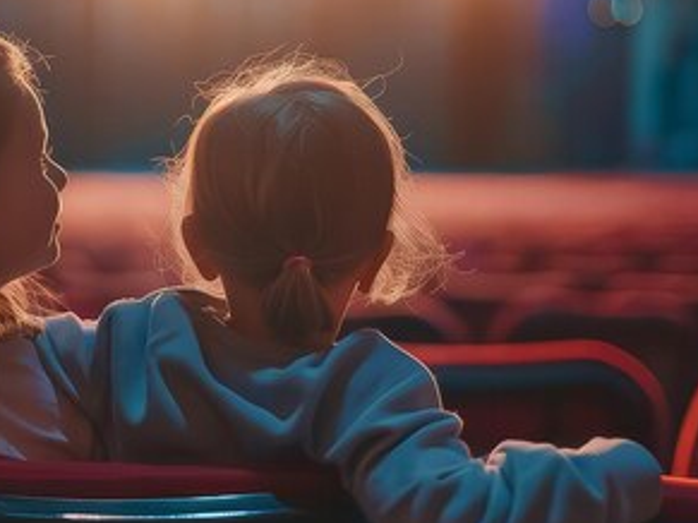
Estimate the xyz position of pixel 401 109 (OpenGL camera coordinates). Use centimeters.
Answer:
(83, 242, -2662)

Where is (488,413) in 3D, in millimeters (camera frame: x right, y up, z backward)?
(164, -180, -1990)

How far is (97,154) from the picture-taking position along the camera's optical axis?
26716 mm

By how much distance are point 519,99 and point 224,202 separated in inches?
974

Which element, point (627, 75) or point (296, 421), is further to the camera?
point (627, 75)

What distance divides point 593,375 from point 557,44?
23.8 m

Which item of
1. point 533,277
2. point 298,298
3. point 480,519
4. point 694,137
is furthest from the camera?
point 694,137

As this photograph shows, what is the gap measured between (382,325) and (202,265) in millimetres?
1115

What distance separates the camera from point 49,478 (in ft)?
3.52

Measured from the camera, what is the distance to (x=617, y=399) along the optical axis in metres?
2.02

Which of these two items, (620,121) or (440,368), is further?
(620,121)

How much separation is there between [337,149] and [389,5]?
24.2 metres

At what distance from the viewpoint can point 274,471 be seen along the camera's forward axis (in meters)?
1.13

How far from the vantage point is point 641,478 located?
3.60 ft

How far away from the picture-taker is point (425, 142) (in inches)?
1057

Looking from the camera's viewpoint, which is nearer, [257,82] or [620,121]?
[257,82]

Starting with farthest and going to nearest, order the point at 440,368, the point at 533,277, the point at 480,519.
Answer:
the point at 533,277
the point at 440,368
the point at 480,519

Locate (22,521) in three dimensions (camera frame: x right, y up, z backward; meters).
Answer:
(-0.21, -0.17, -1.05)

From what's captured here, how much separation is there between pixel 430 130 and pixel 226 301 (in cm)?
2525

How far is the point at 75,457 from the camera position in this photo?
142 cm

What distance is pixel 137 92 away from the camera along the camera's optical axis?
26096mm

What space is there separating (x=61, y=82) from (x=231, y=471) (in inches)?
1006

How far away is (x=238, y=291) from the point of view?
1408mm
